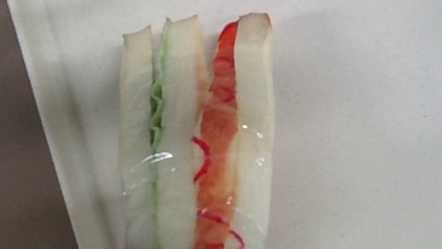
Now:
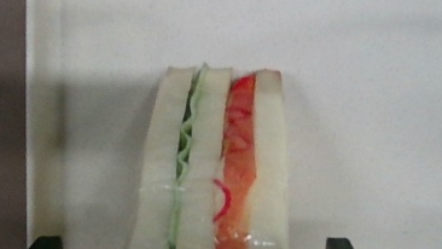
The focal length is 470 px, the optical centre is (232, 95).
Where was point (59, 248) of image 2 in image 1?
on the gripper
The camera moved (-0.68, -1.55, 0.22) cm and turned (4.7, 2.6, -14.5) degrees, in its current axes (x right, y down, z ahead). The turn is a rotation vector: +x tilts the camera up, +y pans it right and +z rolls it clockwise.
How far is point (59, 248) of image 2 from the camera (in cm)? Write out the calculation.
In image 1: it moves with the camera, so can't triangulate
Estimated depth ≈ 14.8 cm
